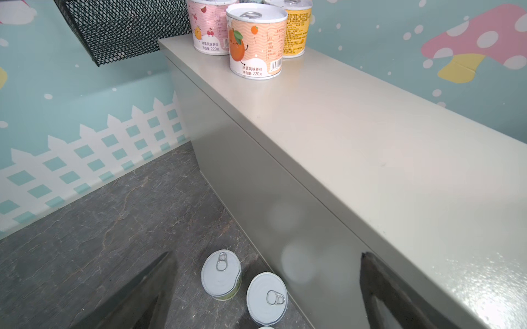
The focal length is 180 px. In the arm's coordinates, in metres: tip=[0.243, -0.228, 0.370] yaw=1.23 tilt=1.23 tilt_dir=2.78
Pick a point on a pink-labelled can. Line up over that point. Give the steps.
Pink-labelled can: at (207, 16)
Going straight down, the gripper lands at: (256, 321)
Offset right in the image ≈ -0.080 m
Offset up in the image ≈ 0.275 m
Image right, in the arm's axes = (cos(yaw), sin(yaw)) = (cos(1.23), sin(1.23)) = (0.334, 0.942)
Image up, in the arm's axes = (-sin(yaw), cos(yaw)) = (-0.942, 0.334)
Move = offset right * image right + offset up * image up = -0.080 * (0.334, 0.942) + 0.275 * (-0.942, 0.334) = (-0.286, 0.016) m
Goal = tip + move = (0.243, -0.228) + (-0.286, 0.016) = (-0.043, -0.212) m
Length of the move = sqrt((-0.286)^2 + 0.016^2) = 0.286 m
Lined up to begin with (within 0.02 m)? 0.286 >= 0.02, so no
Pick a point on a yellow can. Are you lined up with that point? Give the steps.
Yellow can: at (299, 11)
Going straight down, the gripper lands at: (256, 321)
Offset right in the image ≈ 0.046 m
Offset up in the image ≈ 0.290 m
Image right, in the arm's axes = (cos(yaw), sin(yaw)) = (cos(1.23), sin(1.23)) = (0.334, 0.942)
Image up, in the arm's axes = (-sin(yaw), cos(yaw)) = (-0.942, 0.334)
Move = offset right * image right + offset up * image up = 0.046 * (0.334, 0.942) + 0.290 * (-0.942, 0.334) = (-0.258, 0.140) m
Goal = tip + move = (0.243, -0.228) + (-0.258, 0.140) = (-0.015, -0.088) m
Length of the move = sqrt((-0.258)^2 + 0.140^2) = 0.294 m
Lined up (within 0.02 m)? 0.294 >= 0.02, so no
